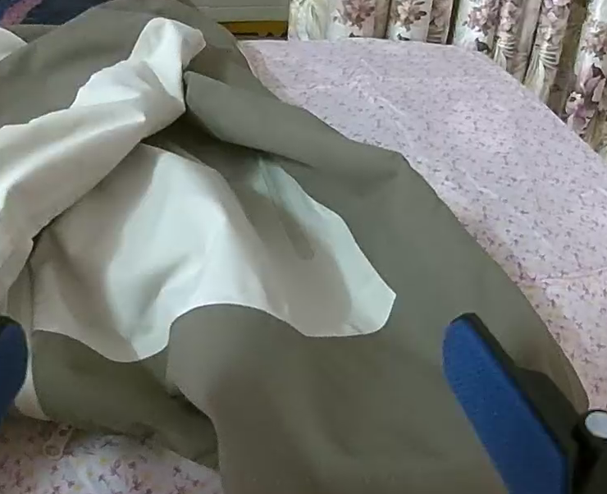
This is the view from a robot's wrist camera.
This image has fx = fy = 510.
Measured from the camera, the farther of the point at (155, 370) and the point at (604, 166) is the point at (604, 166).
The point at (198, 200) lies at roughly 230 mm from the camera.
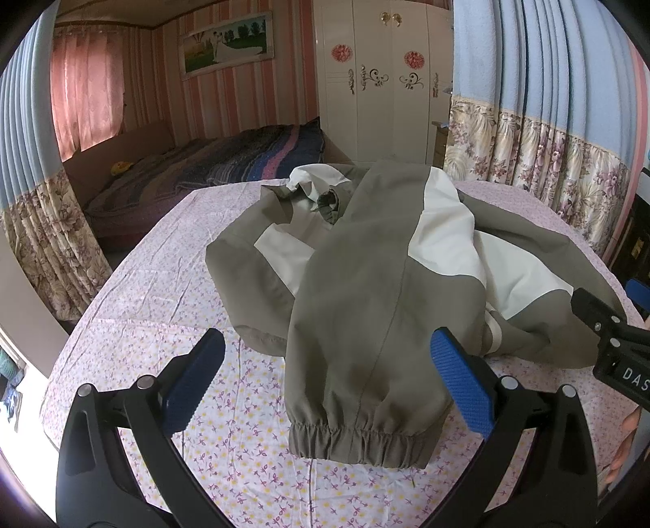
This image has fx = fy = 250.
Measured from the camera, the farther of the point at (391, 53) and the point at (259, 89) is the point at (259, 89).
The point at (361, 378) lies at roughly 159 mm from the camera.
